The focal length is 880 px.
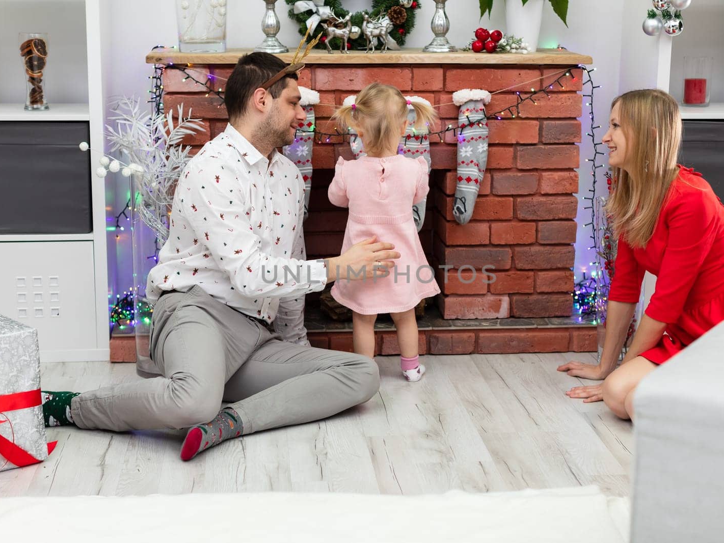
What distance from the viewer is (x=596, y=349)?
311 cm

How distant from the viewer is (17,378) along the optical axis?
212 cm

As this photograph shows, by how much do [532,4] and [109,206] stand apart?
1623 mm

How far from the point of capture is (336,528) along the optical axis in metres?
1.84

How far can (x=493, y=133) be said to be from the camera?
298 centimetres

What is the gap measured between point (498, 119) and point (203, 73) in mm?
995

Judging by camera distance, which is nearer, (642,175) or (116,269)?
(642,175)

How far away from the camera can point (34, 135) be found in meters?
2.88

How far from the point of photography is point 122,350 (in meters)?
3.00

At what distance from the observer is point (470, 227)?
3049 millimetres

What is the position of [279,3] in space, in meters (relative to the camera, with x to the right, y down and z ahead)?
(-0.30, -0.96, 3.14)

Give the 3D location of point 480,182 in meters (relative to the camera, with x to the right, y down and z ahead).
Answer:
(0.40, -0.30, 2.97)

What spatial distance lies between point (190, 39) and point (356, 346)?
114 cm

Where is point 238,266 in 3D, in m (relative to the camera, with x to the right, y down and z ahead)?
(-0.33, -0.01, 2.37)

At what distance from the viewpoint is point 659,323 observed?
2.48 meters

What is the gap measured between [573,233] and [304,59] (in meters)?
1.11

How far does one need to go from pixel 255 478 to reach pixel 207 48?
1477 millimetres

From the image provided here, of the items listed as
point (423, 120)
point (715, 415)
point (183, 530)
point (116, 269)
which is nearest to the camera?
point (715, 415)

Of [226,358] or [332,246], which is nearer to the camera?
[226,358]

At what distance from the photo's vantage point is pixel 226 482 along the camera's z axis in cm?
210

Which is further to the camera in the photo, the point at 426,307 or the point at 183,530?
the point at 426,307

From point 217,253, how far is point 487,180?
3.51ft

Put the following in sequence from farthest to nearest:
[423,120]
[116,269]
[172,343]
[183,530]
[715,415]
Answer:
[116,269] > [423,120] > [172,343] > [183,530] > [715,415]
